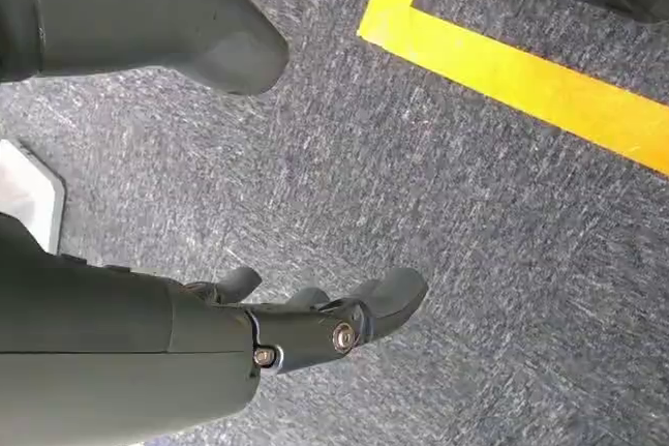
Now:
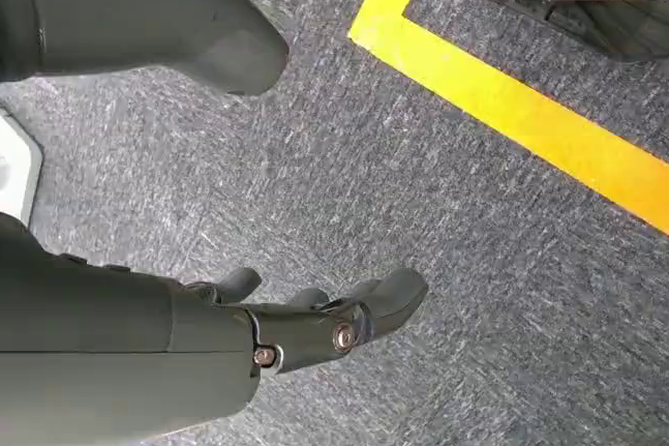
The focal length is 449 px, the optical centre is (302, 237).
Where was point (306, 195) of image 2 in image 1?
[329, 199]
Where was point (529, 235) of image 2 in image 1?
[569, 215]
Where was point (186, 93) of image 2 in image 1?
[200, 111]
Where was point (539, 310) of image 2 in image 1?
[587, 294]
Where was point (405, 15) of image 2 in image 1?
[414, 5]
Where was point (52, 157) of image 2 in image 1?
[74, 190]
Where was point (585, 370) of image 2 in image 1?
[646, 354]
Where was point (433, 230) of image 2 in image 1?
[465, 221]
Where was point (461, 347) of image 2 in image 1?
[507, 340]
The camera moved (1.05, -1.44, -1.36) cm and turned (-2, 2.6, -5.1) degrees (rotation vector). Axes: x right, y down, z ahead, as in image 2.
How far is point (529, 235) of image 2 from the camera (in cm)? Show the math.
Same point in image 1: (569, 215)
Lens distortion: small
With the camera's turn undone = (569, 215) rotated by (2, -2.6, 5.1) degrees = (544, 222)
Parallax in x = 544 - 529 = 15 px
Pixels from centre = 544 - 302 = 242 px
Depth = (focal length · move right - pixels from centre · move ahead) / parallax = (449 · 1.05 - 242 · (-1.36)) / 15 = (471.45 - (-329.12)) / 15 = 800.57 / 15 = 53.4 cm
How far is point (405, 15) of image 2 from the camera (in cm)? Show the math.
Same point in image 1: (414, 5)
Lens distortion: small
With the camera's turn undone = (414, 5) rotated by (2, -2.6, 5.1) degrees = (415, -2)
Parallax in y = -2 - 15 = -17 px
Pixels from centre = -2 - 237 = -239 px
Depth = (focal length · move down - pixels from centre · move ahead) / parallax = (449 · (-1.44) - (-239) · (-1.36)) / (-17) = (-646.56 - 325.04) / (-17) = -971.6 / (-17) = 57.2 cm
